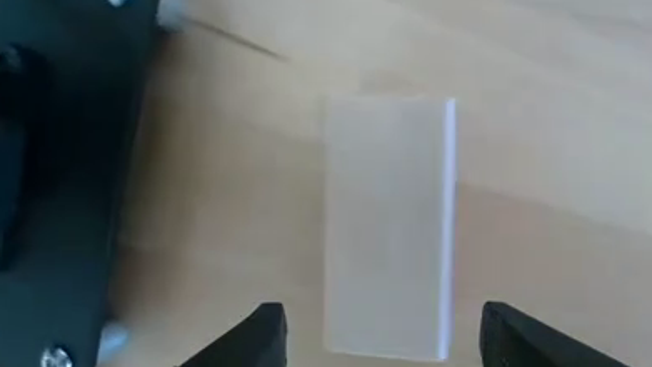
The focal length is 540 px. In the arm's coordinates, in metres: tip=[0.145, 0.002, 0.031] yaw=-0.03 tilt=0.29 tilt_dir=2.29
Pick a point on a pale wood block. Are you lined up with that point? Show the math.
Pale wood block: at (391, 132)
Where the gripper would land: (395, 278)
Error right in the image ≈ -0.001 m
Error up in the image ≈ 0.042 m
Image right, in the arm's axes = (cos(yaw), sin(yaw)) = (cos(-0.03), sin(-0.03)) = (1.000, -0.030)
Image up, in the arm's axes = (-sin(yaw), cos(yaw)) = (0.030, 1.000)
Move = error right · image right + error up · image up = -0.001 · (1.000, -0.030) + 0.042 · (0.030, 1.000) = (0.000, 0.042) m
Target = tip + move = (0.145, 0.002) + (0.000, 0.042) = (0.145, 0.044) m
Length of the move = √(0.000² + 0.042²) = 0.042 m
Lined up (within 0.02 m)? 0.042 ≥ 0.02, so no
